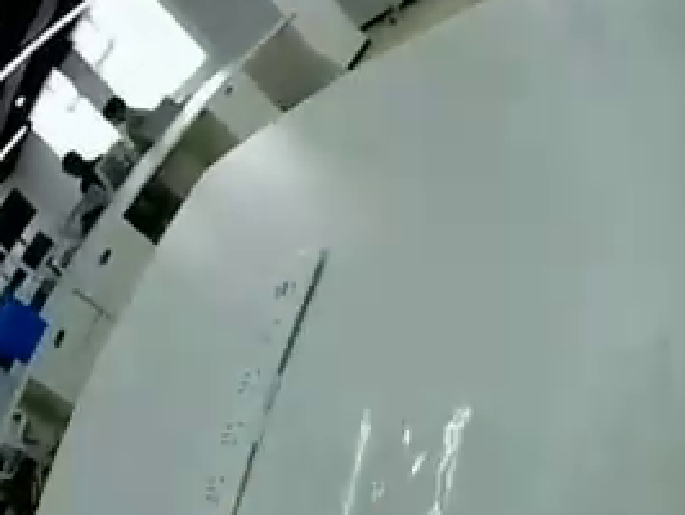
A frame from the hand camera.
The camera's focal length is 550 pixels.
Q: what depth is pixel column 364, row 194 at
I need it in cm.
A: 54.6 cm
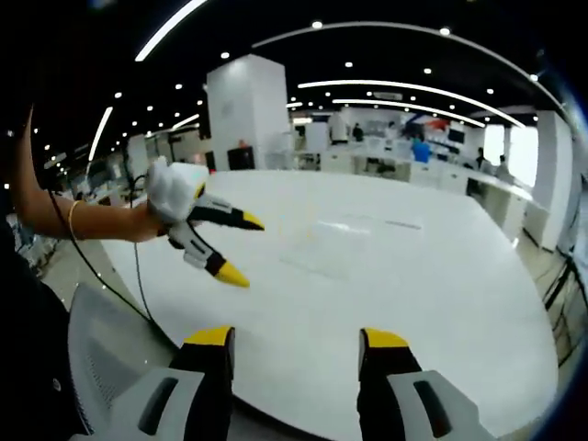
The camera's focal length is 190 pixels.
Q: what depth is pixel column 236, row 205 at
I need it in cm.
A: 75.0 cm
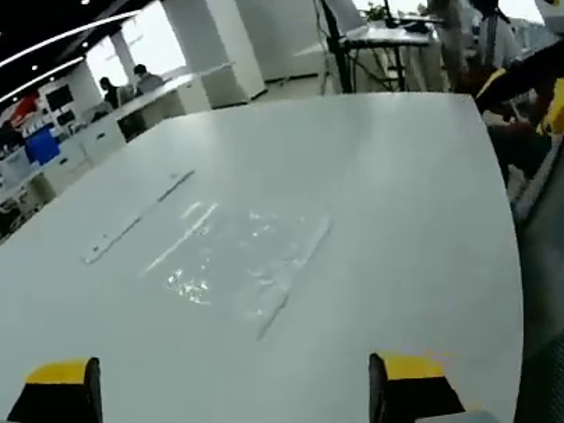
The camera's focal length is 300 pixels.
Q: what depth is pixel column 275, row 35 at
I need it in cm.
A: 435.9 cm
